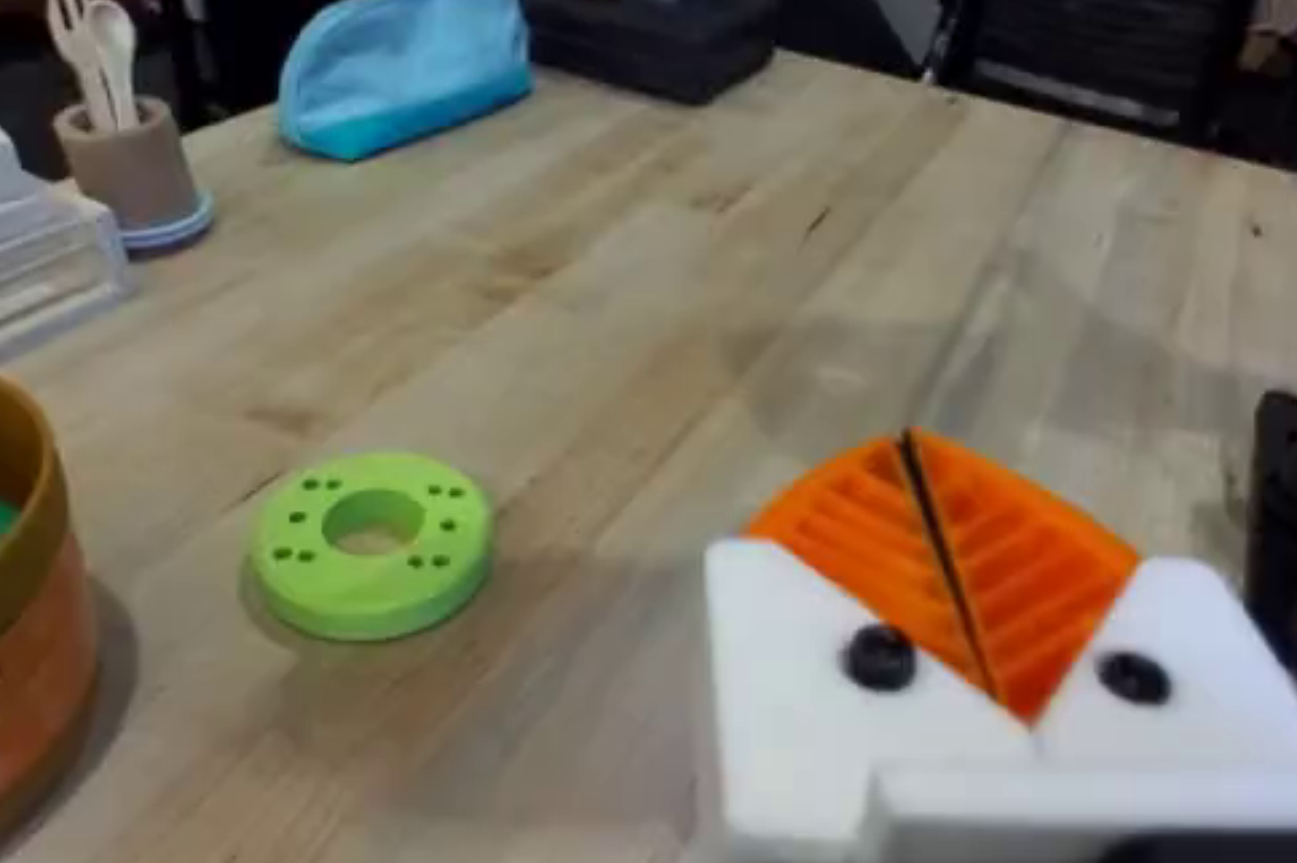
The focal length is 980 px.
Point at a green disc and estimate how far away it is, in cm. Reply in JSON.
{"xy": [352, 590], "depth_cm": 34.5}
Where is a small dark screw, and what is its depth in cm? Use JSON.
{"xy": [888, 666], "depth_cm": 11.2}
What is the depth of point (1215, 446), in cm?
49.0
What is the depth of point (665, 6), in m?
0.819
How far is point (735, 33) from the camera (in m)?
0.818
